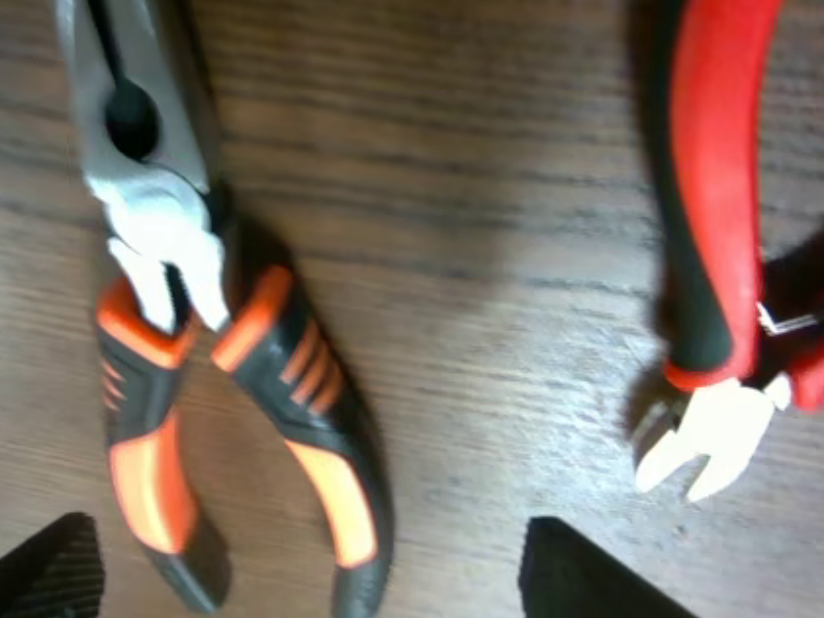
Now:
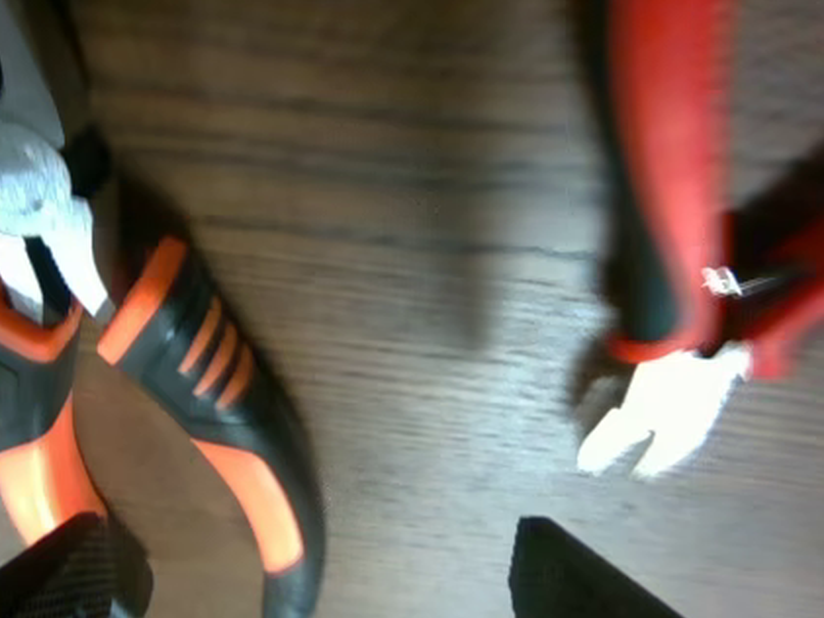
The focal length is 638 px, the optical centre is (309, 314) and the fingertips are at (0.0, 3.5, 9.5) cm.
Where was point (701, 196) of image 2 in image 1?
[747, 243]
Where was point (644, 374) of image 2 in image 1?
[694, 401]
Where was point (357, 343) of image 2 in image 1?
[432, 363]
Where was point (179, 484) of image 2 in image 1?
[265, 484]
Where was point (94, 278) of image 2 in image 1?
[218, 299]
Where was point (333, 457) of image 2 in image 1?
[405, 466]
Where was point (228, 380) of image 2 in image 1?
[319, 390]
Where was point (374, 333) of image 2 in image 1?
[448, 355]
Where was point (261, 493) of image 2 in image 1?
[342, 493]
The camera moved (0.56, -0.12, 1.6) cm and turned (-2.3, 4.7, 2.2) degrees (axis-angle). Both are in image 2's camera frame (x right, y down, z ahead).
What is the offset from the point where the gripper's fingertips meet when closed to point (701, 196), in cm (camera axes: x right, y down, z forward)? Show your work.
Match in image 1: (747, 243)
Lens distortion: small
With the camera's turn undone = (747, 243) rotated by (2.3, -4.7, -2.2) degrees = (673, 206)
Shift in x = 673 − 701 = -28 px
Pixels from centre = 673 − 309 = 364 px
Depth = (focal length × move right − pixels from centre × move ahead) ÷ shift = (638 × 0.56 − 364 × 1.6) ÷ (-28) = (357.28 − 582.4) ÷ (-28) = -225.12 ÷ (-28) = 8.0 cm
Right of the camera = (x − centre x) × depth ÷ focal length = (701 − 309) × 8.0 ÷ 638 = 4.9 cm
Down from the camera = (y − centre y) × depth ÷ focal length = (196 − 314) × 8.0 ÷ 638 = -1.5 cm
From the fingertips = (right, down, depth) − fingertips = (4.9, -1.5, 8.0) − (0.0, 3.5, 9.5) = (4.9, -5.0, -1.5) cm
Between the fingers? no
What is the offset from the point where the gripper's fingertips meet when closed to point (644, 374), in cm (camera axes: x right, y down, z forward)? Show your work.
Match in image 1: (694, 401)
Lens distortion: small
With the camera's turn undone = (694, 401) rotated by (2.3, -4.7, -2.2) degrees = (627, 359)
Shift in x = 627 − 644 = -17 px
Pixels from centre = 627 − 309 = 318 px
Depth = (focal length × move right − pixels from centre × move ahead) ÷ shift = (638 × 0.56 − 318 × 1.6) ÷ (-17) = (357.28 − 508.8) ÷ (-17) = -151.52 ÷ (-17) = 8.9 cm
Right of the camera = (x − centre x) × depth ÷ focal length = (644 − 309) × 8.9 ÷ 638 = 4.7 cm
Down from the camera = (y − centre y) × depth ÷ focal length = (374 − 314) × 8.9 ÷ 638 = 0.8 cm
From the fingertips = (right, down, depth) − fingertips = (4.7, 0.8, 8.9) − (0.0, 3.5, 9.5) = (4.7, -2.7, -0.6) cm
Between the fingers? no
